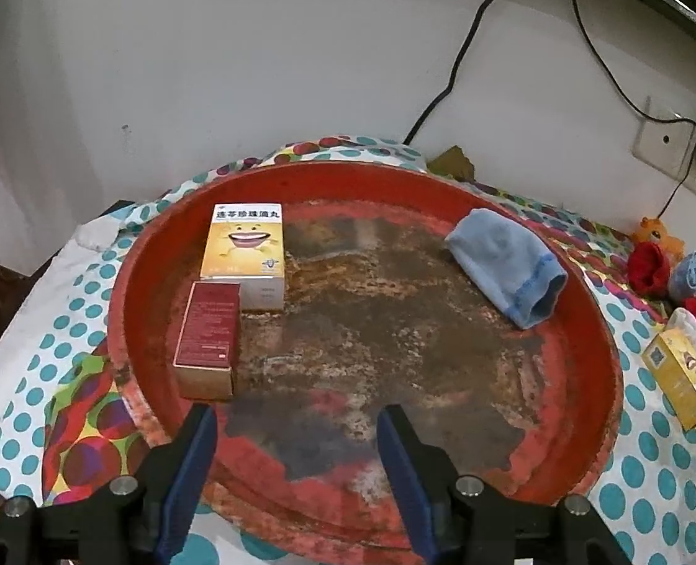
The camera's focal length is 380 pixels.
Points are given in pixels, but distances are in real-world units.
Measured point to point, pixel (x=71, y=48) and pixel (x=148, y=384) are 64 centimeters apart.
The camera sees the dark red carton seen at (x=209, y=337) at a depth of 18 centimeters.
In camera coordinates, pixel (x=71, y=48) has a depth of 42 centimeters.
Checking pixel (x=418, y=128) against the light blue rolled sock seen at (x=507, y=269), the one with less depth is the light blue rolled sock seen at (x=507, y=269).
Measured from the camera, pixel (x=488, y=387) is 21 centimeters away.
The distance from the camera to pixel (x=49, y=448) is 14 centimeters.
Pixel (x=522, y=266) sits 26 centimeters from the camera.
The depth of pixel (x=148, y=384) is 16 centimeters.
